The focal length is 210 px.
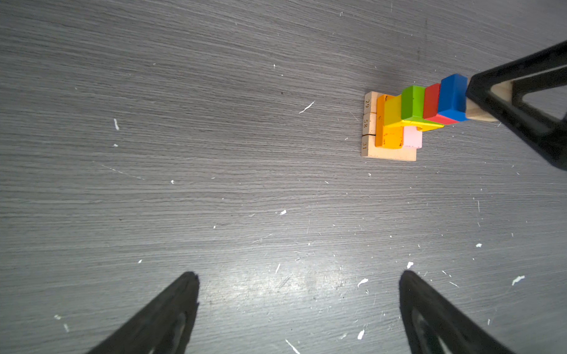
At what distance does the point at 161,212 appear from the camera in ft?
0.69

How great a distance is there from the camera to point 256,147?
229mm

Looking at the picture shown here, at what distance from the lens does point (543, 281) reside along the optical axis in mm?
350

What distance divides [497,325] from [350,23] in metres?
0.48

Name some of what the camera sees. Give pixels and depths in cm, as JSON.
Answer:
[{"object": "plain cube", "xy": [477, 114], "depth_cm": 15.5}]

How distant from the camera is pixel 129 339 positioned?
0.216 feet

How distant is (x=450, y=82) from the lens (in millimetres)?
168

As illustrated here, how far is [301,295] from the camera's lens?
0.803ft

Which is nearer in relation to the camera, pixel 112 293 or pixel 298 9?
pixel 112 293

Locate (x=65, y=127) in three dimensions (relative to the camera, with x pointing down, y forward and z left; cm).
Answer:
(-4.1, 19.0, 18.7)

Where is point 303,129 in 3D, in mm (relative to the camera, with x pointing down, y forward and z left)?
(-52, 241, -25)

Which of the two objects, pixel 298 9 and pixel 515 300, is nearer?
pixel 298 9

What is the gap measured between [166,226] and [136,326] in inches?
6.13

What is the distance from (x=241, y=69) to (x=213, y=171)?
0.11 metres

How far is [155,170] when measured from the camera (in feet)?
0.68

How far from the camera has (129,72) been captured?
0.653 ft

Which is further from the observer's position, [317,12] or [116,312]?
[317,12]

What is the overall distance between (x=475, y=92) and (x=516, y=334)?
0.43 m
